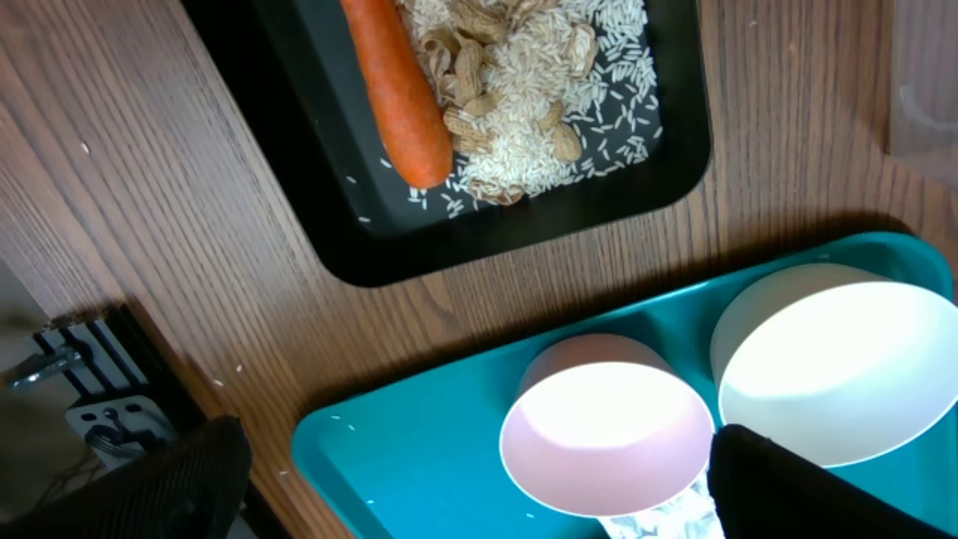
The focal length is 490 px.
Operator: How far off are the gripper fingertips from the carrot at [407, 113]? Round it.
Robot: 6 in
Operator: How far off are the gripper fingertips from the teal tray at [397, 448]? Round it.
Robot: 11 in
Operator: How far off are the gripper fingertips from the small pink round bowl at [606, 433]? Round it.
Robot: 10 in
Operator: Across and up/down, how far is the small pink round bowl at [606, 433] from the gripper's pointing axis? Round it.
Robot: right 3 in, then down 7 in
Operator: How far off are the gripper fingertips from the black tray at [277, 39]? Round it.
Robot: 8 in
